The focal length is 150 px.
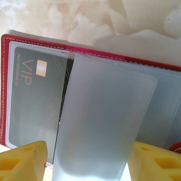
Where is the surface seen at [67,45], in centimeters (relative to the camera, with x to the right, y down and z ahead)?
(-1.6, -3.2, 10.5)

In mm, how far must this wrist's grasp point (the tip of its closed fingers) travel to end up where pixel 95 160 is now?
10

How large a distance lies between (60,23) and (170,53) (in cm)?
7.5

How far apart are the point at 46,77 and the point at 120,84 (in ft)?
0.180

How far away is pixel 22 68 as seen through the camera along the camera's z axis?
11.4 cm

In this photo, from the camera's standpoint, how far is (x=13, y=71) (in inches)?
4.67

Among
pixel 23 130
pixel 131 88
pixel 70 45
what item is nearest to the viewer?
pixel 131 88

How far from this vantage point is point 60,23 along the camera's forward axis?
105 millimetres

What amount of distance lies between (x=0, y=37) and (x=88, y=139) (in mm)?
116

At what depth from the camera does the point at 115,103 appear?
0.283ft

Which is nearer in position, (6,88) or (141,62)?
(141,62)

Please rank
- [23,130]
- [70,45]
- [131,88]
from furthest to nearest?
[23,130], [70,45], [131,88]

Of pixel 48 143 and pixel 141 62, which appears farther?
pixel 48 143

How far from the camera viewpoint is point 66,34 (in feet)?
0.345

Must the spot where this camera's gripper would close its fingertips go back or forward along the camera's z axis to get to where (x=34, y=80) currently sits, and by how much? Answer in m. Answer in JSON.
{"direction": "forward", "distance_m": 0.019}

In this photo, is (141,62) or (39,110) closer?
(141,62)

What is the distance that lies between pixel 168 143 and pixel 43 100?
0.088m

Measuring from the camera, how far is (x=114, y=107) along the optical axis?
87 mm

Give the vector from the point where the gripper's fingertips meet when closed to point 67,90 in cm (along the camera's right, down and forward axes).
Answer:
(-1.4, -3.6, 0.6)

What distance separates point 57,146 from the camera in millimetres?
106

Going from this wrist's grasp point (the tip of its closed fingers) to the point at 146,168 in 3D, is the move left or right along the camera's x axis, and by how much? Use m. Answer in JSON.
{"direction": "right", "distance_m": 0.027}

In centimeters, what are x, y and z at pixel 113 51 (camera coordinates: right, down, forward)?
(1.5, -2.5, 9.6)

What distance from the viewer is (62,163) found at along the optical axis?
10.1 cm

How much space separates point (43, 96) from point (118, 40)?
66 mm

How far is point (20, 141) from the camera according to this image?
0.130m

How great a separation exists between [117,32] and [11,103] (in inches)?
4.10

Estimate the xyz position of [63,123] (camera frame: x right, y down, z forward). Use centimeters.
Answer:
(-1.9, 2.3, 10.2)
